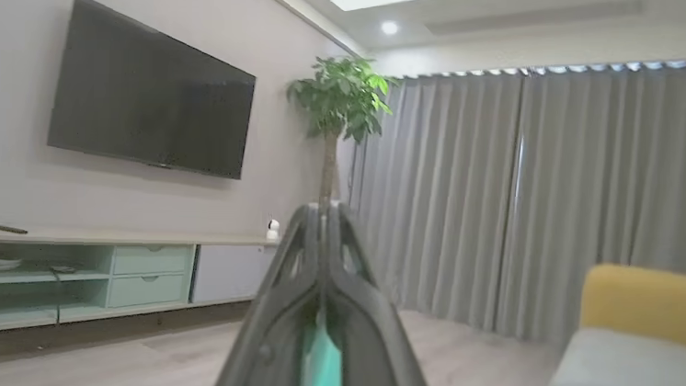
The camera's distance to the spot at <215, 61> comes out to 9 ft.
The offset in depth of the spot at <500, 23> relative to the spot at <213, 154> is 3 ft.
The distance between the lens and the spot at <440, 305> is 12 ft.
The camera sees the spot at <604, 85> at a depth of 11 ft.
Weighing the spot at <190, 327> against the spot at <28, 334> for camera distance, the nearer is the spot at <28, 334>.
The real-world distance between the spot at <604, 85> and the spot at <215, 61> is approximately 9 ft.
